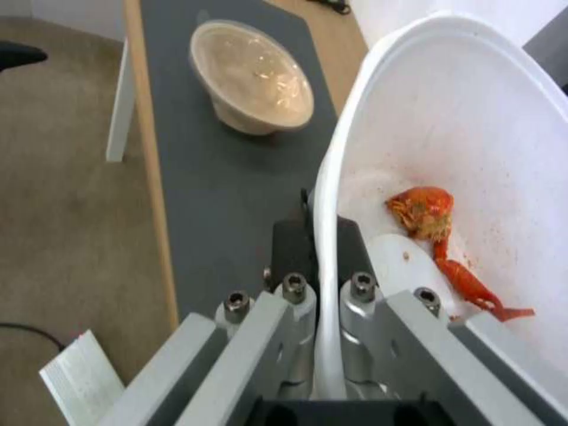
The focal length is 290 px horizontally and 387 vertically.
Q: Determine whether the surface at (x=381, y=149) is located at a distance greater than 100 millimetres from the camera.
[A] No
[B] Yes
A: B
Q: Give the depth of the bowl at pixel (x=473, y=147) relative to the camera.
[A] 203 millimetres
[B] 696 millimetres
[C] 376 millimetres
[D] 110 millimetres
A: A
Q: What's the range from the camera to the surface at (x=499, y=94)?
[A] 182 millimetres
[B] 37 millimetres
[C] 63 millimetres
[D] 107 millimetres
A: A
Q: How much distance separates the camera from the surface at (x=18, y=95)?
[A] 945 millimetres
[B] 1935 millimetres
[C] 461 millimetres
A: A
Q: Find the depth of the surface at (x=122, y=328).
[A] 4402 millimetres
[B] 2586 millimetres
[C] 892 millimetres
[D] 1519 millimetres
A: C
Q: Say the depth of the surface at (x=107, y=177).
[A] 623 millimetres
[B] 1012 millimetres
A: B
Q: What's the range from the camera to the surface at (x=97, y=74)?
[A] 1956 millimetres
[B] 1110 millimetres
A: B
